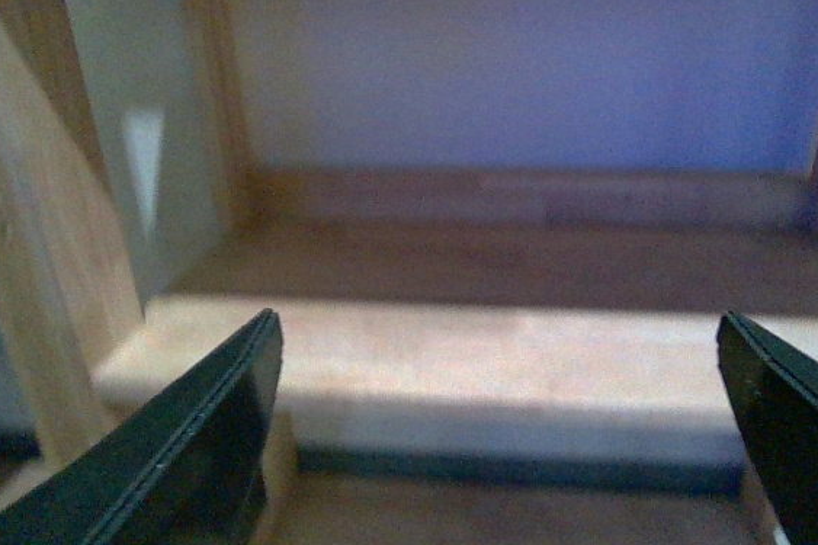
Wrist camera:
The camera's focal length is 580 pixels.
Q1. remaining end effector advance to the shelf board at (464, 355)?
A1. ~232mm

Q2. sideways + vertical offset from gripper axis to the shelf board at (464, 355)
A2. right: 2mm / down: 236mm

